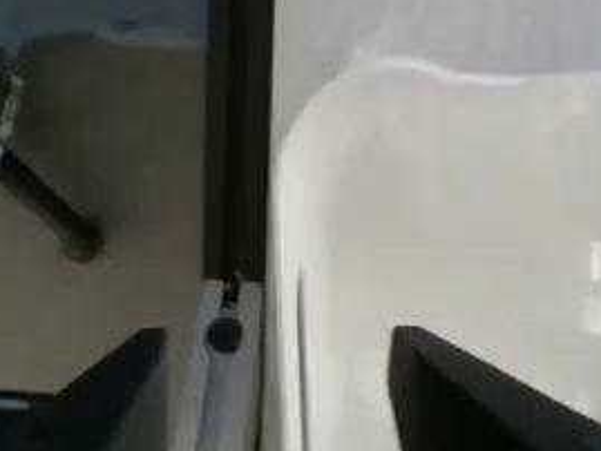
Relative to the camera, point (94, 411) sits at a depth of seven centimetres.
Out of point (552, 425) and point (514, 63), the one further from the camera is point (514, 63).
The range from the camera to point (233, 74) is eighteen centimetres.
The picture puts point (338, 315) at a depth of nineteen centimetres.
